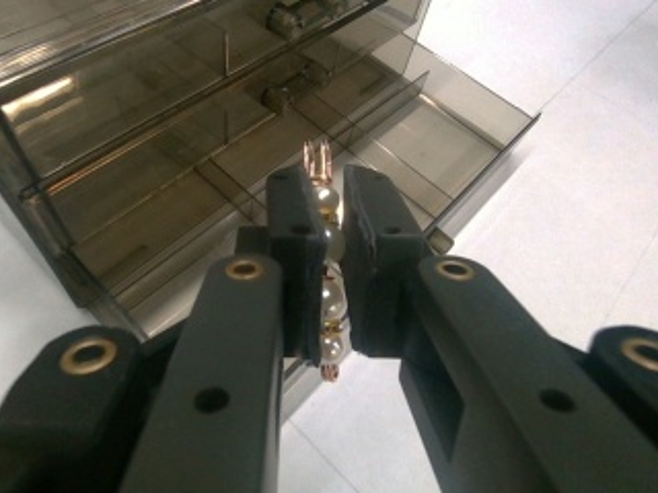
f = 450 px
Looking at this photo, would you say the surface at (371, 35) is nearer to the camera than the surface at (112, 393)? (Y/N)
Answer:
N
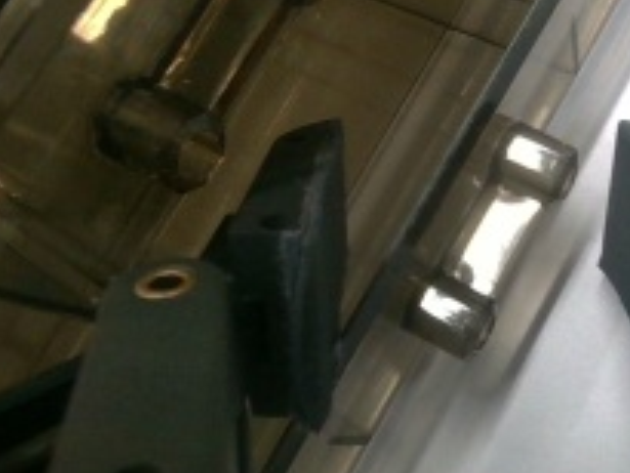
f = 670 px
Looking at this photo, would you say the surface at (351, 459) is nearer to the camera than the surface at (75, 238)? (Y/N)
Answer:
N
